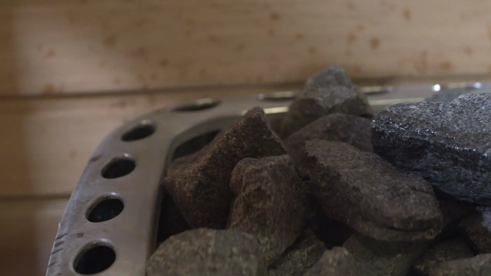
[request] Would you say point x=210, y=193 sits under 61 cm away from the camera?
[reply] Yep.
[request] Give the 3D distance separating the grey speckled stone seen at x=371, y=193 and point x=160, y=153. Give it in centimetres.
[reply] Roughly 20.6 cm.
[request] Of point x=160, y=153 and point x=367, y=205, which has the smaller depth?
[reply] Point x=367, y=205.
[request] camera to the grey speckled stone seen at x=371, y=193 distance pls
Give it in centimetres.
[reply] Roughly 37.8 cm.
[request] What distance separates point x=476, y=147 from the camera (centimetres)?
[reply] Roughly 37.9 cm.
